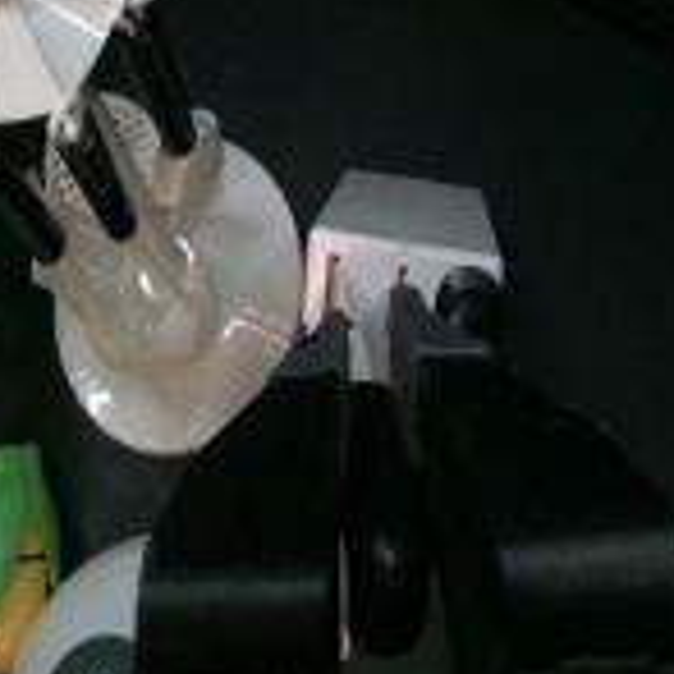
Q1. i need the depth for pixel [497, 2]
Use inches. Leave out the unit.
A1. 16.6

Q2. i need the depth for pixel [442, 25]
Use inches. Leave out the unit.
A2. 16.6

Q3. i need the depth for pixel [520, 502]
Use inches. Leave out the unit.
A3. 3.2

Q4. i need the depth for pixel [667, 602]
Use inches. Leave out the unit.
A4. 2.9

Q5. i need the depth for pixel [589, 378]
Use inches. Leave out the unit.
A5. 14.6

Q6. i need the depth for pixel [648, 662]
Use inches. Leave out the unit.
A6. 2.9

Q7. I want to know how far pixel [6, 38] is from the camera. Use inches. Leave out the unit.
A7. 8.0

